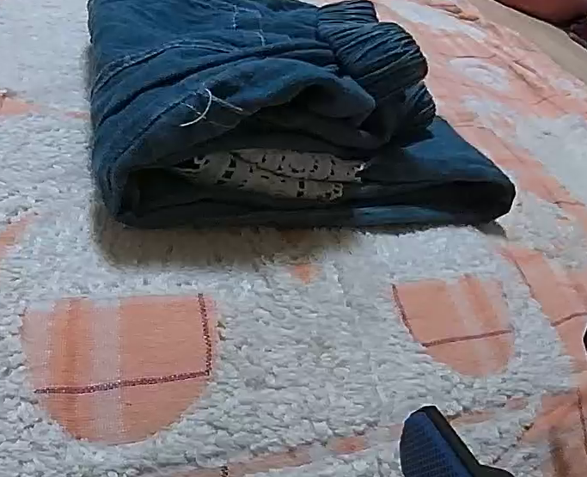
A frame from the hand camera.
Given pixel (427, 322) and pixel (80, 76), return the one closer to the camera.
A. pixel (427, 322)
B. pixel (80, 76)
A. pixel (427, 322)
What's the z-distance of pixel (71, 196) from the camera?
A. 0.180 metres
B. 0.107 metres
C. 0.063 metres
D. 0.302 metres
A. 0.180 metres
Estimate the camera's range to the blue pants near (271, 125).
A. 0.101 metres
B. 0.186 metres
B. 0.186 metres
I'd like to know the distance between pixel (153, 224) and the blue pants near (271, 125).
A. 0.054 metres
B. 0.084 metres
A. 0.054 metres
